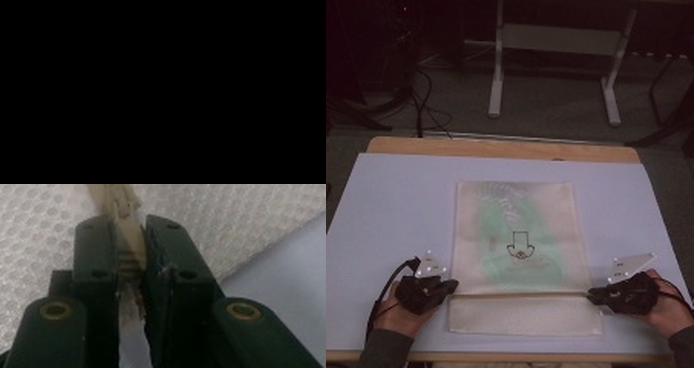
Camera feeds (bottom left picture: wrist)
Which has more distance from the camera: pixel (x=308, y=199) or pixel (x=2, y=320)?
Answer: pixel (x=308, y=199)
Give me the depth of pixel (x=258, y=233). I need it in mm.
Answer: 136 mm
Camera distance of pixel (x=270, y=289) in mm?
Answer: 138 mm
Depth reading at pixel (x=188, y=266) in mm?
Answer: 80 mm
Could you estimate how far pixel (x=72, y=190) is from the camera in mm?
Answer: 108 mm
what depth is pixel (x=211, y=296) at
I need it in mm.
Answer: 77 mm
